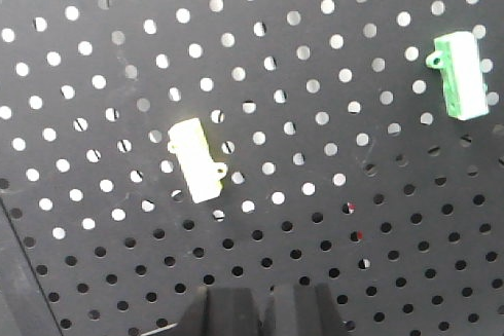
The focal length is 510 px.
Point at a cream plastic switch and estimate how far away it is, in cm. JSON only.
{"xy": [204, 173], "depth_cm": 23.0}
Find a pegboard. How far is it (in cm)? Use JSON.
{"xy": [451, 234], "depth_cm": 26.6}
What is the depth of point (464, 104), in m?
0.224
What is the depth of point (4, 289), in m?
0.261
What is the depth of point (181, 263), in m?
0.259
